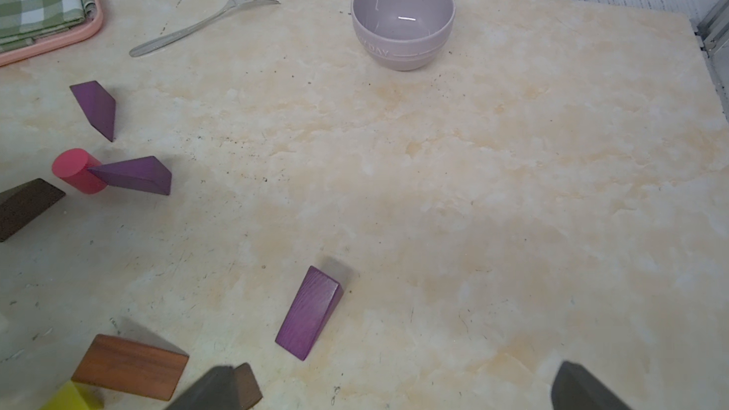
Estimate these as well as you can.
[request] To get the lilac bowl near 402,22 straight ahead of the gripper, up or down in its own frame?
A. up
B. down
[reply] A.
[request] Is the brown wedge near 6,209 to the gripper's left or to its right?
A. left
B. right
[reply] A.
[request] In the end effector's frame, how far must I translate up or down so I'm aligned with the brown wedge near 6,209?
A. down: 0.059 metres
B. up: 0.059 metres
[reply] A.
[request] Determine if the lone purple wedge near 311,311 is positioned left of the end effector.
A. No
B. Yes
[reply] B.
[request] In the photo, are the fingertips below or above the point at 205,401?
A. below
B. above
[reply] B.
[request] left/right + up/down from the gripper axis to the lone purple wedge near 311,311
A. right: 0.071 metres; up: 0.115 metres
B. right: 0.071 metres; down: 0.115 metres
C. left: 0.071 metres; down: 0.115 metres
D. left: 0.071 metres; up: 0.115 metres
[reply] C.
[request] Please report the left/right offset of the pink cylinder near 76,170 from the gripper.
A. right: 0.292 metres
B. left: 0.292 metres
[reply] B.
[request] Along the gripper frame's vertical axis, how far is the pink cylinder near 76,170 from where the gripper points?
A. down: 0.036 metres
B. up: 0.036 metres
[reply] A.
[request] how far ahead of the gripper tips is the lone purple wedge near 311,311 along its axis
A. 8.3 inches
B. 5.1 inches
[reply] B.
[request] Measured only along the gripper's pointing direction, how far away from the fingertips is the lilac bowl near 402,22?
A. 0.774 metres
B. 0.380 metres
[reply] B.
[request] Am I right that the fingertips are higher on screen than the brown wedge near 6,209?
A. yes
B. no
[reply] B.
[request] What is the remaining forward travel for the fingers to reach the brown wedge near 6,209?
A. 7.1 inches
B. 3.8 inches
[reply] A.
